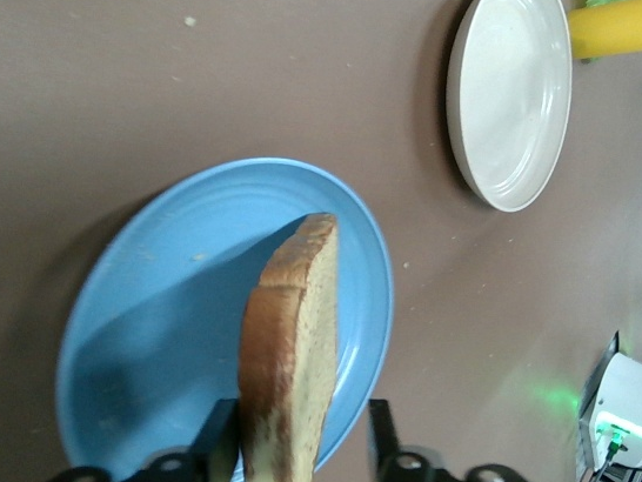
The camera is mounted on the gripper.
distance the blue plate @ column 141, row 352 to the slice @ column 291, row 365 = 4.1 inches
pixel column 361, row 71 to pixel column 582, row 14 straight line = 12.4 inches
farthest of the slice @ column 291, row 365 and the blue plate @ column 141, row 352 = The blue plate
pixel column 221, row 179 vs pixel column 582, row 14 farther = Pixel column 582, row 14
